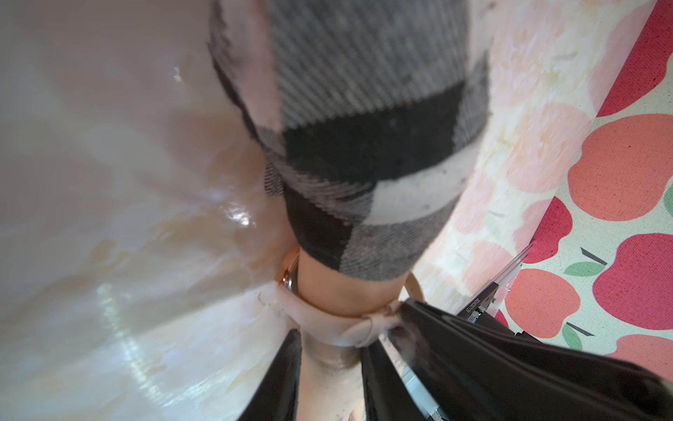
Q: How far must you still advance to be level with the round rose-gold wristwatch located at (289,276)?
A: 1.6 centimetres from the fingertips.
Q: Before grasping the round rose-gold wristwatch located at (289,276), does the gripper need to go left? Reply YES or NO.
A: YES
